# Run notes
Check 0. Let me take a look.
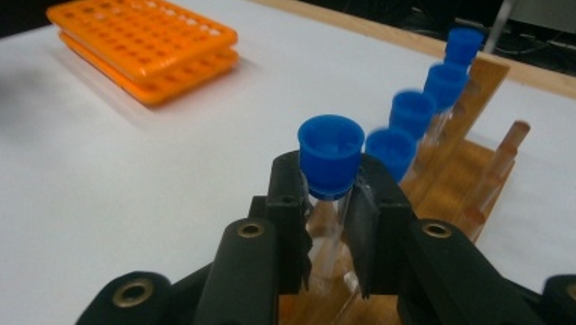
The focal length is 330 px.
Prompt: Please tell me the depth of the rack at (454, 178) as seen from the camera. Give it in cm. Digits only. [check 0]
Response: 24.1

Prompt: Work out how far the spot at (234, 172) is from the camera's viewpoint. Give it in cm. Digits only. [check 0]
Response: 27.4

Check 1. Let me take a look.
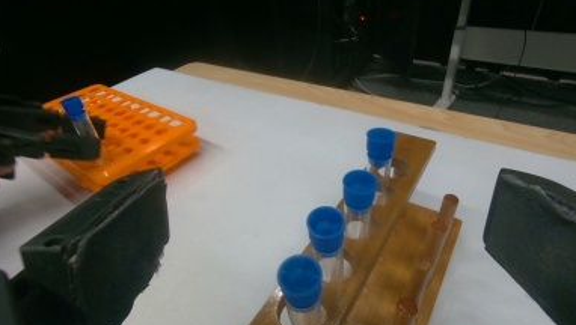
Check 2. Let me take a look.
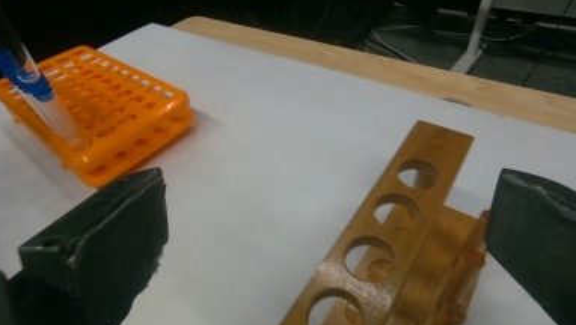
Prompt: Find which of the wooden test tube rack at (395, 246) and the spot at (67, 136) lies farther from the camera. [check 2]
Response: spot at (67, 136)

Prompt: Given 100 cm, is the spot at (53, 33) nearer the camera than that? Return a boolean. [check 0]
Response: true

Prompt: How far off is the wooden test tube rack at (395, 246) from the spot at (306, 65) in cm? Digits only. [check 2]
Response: 34.1

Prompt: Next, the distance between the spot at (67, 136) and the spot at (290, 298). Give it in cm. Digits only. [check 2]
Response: 23.2

